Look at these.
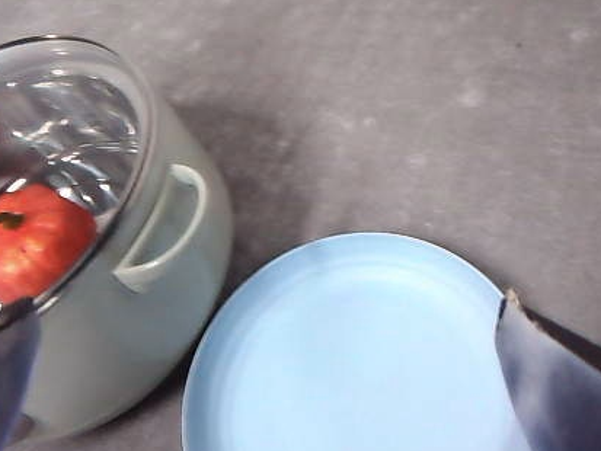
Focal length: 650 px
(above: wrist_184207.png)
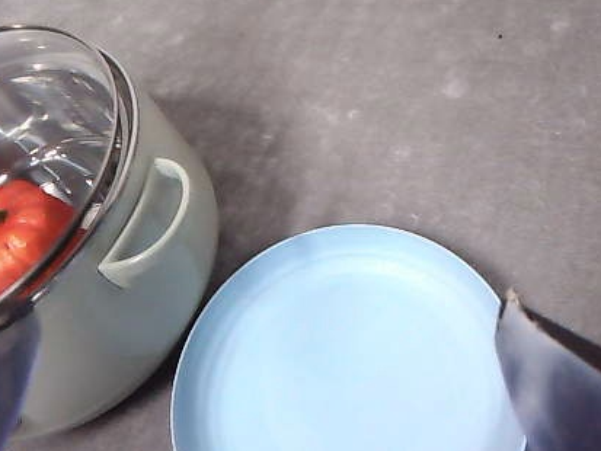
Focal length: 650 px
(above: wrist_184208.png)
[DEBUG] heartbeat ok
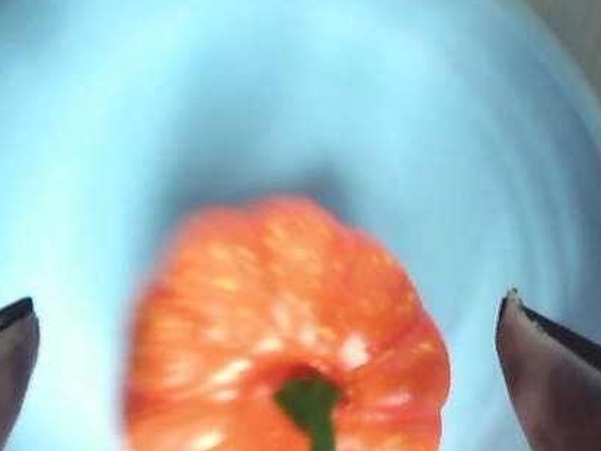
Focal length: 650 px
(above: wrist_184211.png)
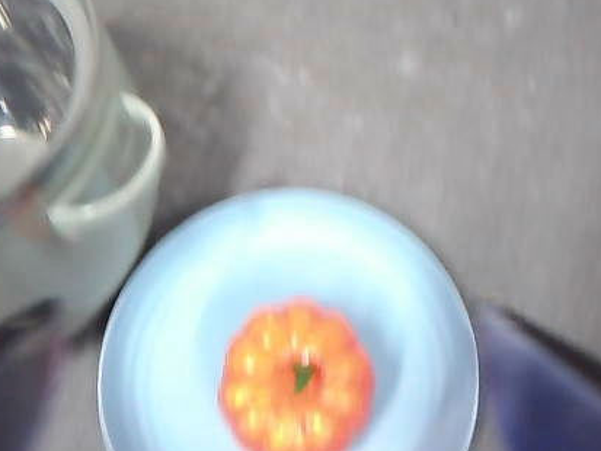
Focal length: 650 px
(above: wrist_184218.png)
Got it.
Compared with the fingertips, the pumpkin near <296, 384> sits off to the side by 12mm to the right.
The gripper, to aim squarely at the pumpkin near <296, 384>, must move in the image down.
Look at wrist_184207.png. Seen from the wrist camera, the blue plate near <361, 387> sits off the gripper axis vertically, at 174mm down.
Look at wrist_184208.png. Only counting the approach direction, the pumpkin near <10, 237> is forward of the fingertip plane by 242mm.
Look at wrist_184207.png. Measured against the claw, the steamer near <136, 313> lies left.
